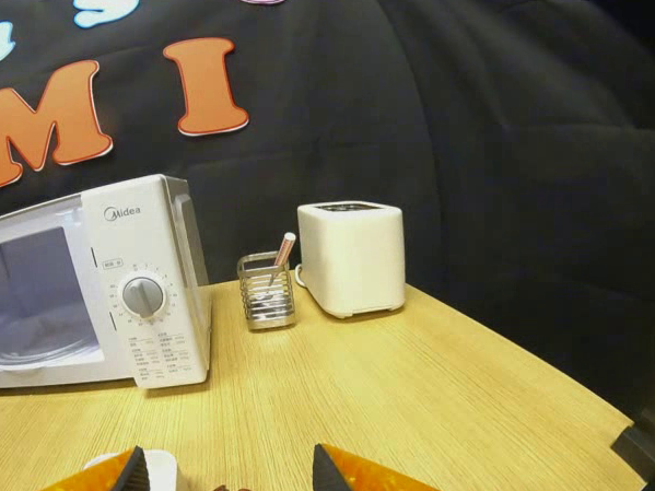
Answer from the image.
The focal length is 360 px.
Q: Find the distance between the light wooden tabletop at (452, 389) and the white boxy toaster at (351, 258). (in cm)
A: 24.4 centimeters
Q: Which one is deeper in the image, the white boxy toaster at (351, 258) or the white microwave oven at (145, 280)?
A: the white boxy toaster
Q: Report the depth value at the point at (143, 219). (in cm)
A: 29.8 centimeters
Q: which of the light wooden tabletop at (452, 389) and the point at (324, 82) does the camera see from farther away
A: the point at (324, 82)
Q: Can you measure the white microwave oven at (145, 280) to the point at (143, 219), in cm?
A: 6.9 centimeters
